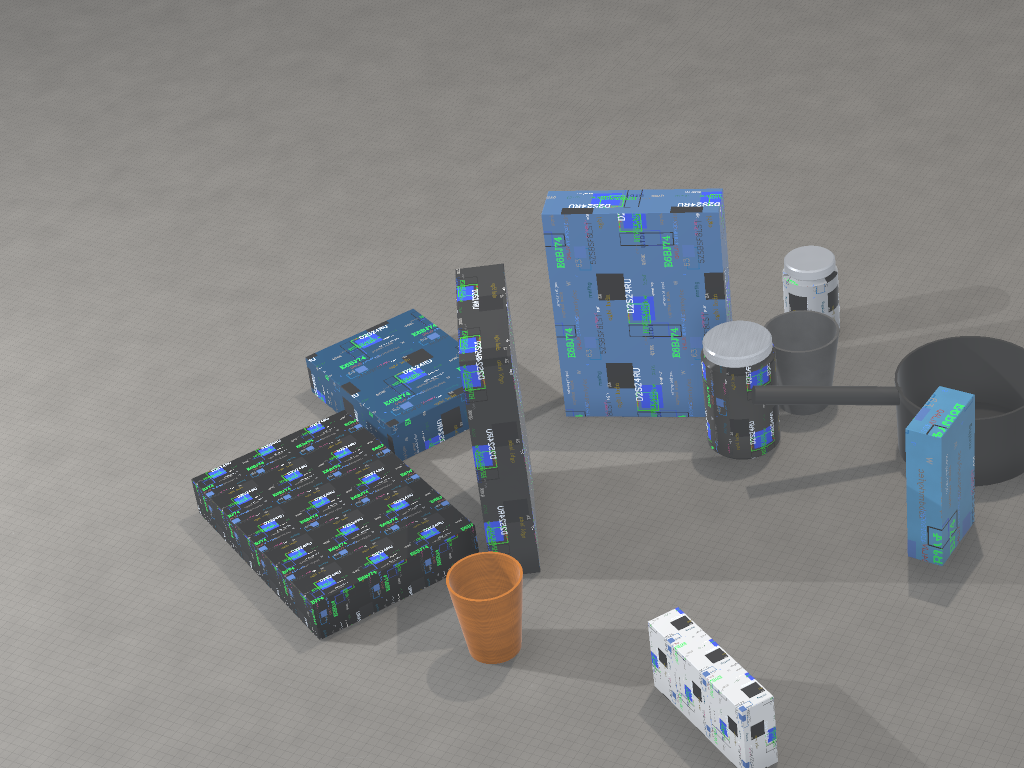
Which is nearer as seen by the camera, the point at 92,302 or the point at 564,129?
the point at 92,302

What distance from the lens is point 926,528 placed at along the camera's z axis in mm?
2448

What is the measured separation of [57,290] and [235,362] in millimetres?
360

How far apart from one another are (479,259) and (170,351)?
442 millimetres

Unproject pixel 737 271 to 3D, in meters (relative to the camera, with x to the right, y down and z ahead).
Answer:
(0.301, -0.150, 3.011)

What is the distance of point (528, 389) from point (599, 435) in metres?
0.142

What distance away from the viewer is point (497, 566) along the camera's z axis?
2422mm

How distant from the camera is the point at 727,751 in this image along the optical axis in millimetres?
2253

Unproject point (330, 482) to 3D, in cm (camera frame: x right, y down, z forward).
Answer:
(-21.2, 11.5, 263.3)

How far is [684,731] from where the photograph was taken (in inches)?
90.52

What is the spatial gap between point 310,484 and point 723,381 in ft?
1.623

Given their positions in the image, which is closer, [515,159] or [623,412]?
[623,412]

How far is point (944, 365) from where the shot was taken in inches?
105.31

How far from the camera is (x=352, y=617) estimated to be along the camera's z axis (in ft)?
8.182

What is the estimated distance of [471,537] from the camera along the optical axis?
100.06 inches

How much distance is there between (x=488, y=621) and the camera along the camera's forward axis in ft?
7.786

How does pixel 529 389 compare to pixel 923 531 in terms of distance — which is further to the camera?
pixel 529 389
